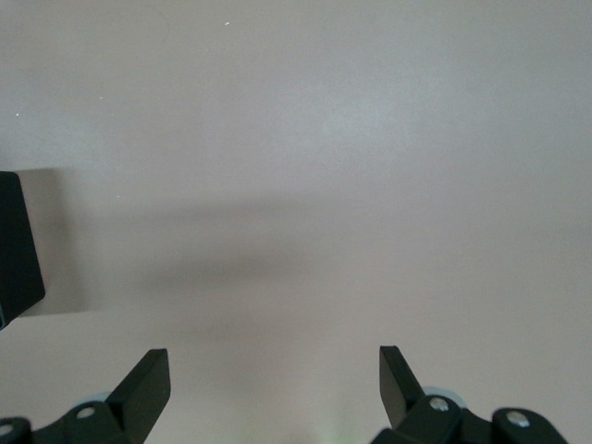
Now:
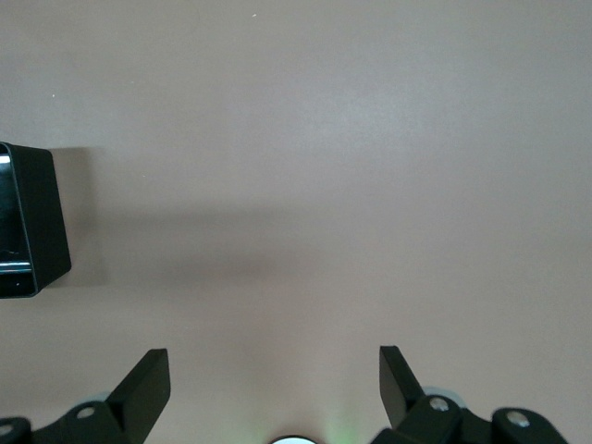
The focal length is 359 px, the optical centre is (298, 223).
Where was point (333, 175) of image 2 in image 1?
[317, 188]
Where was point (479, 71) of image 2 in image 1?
[466, 75]
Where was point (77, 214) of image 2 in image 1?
[49, 238]
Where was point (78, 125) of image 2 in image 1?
[45, 145]
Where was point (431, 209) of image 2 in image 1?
[421, 220]
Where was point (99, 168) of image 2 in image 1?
[70, 190]
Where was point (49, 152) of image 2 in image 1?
[16, 174]
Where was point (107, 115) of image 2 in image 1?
[76, 133]
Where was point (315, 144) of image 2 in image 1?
[297, 157]
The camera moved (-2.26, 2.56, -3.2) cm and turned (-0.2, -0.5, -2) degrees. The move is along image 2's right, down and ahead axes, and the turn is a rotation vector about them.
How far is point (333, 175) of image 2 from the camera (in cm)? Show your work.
Same point in image 1: (317, 188)
Lens distortion: small
Corrected for the turn = (317, 188) rotated by (0.2, 0.5, 2) degrees = (321, 187)
Shift in x = 321 - 333 = -12 px
Pixels from centre = 321 - 298 = 23 px
Depth = (focal length * move right - pixels from centre * move ahead) / shift = (359 * (-2.26) - 23 * (-3.2)) / (-12) = (-811.34 - (-73.6)) / (-12) = -737.74 / (-12) = 61.5 cm
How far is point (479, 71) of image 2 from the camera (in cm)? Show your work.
Same point in image 1: (466, 75)
Lens distortion: small
Corrected for the turn = (466, 75) rotated by (0.2, 0.5, 2) degrees = (475, 79)
Shift in y = 79 - 71 = 8 px, too small to triangulate
Estimated depth ~ 58.1 cm
